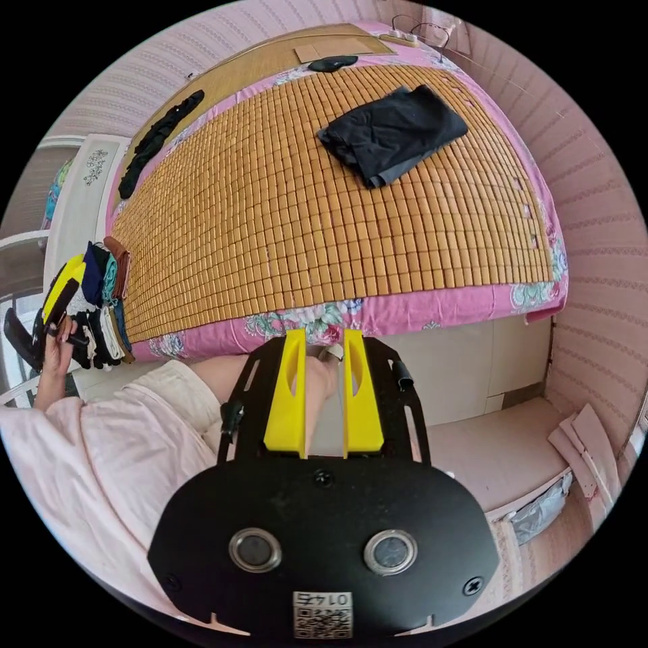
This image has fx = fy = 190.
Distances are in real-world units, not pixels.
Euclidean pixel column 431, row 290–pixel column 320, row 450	52.2 in
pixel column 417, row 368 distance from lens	38.4 in
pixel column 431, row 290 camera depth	15.0 in
